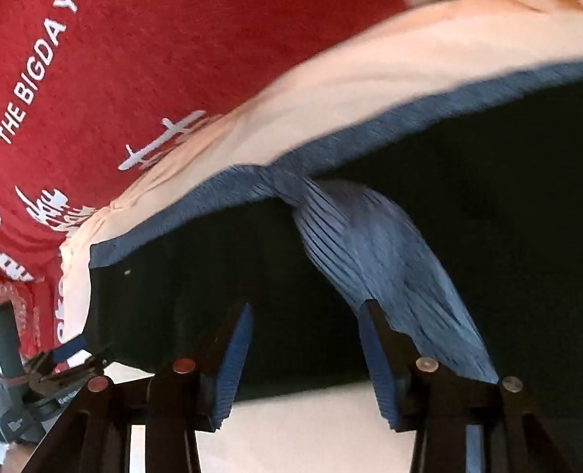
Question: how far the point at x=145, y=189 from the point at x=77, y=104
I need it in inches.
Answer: 6 inches.

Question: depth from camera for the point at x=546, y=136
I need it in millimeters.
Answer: 140 millimeters.

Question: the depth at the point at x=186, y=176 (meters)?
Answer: 0.36 meters.

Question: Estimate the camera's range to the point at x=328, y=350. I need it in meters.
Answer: 0.21 meters.

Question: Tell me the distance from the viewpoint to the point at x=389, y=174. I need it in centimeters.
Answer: 21 centimeters.

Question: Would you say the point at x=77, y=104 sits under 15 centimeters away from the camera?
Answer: No.

